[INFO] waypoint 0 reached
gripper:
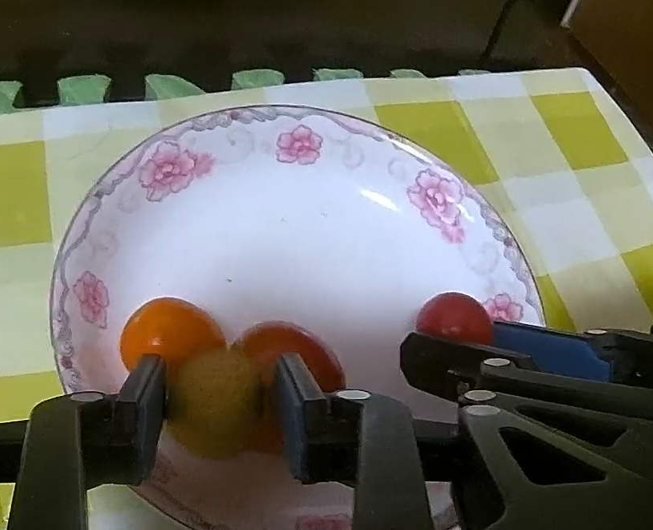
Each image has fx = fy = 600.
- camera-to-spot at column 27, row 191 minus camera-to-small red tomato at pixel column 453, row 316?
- 3.6 centimetres
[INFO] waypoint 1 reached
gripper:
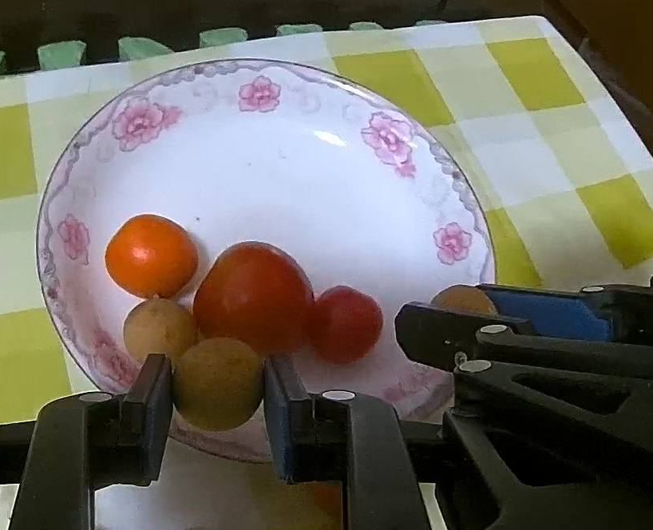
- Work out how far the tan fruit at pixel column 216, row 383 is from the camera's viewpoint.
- 14.4 centimetres
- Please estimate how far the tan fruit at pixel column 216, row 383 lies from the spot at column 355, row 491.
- 7.4 centimetres
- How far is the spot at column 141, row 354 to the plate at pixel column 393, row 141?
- 15.4 centimetres
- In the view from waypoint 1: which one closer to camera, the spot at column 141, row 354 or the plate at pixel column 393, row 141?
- the spot at column 141, row 354
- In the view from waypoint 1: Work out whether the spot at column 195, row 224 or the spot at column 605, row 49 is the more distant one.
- the spot at column 605, row 49
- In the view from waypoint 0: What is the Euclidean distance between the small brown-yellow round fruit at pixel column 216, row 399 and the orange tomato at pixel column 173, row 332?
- 4.4 centimetres
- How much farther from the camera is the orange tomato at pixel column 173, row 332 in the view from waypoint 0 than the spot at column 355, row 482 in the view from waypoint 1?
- 10.0 centimetres
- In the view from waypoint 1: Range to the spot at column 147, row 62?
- 29.6 centimetres
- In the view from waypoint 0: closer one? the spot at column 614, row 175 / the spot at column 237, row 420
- the spot at column 237, row 420
